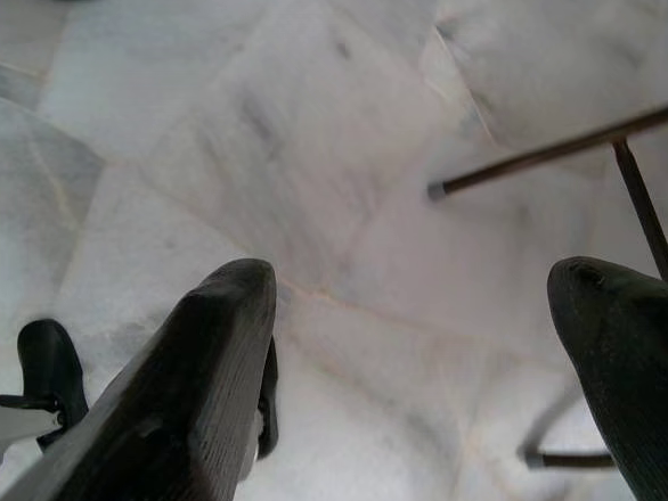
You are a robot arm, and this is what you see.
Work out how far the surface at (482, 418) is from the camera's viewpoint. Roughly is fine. Roughly 70 cm.
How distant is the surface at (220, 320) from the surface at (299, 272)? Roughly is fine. Roughly 63 cm.
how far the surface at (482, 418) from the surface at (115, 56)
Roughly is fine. Roughly 79 cm.
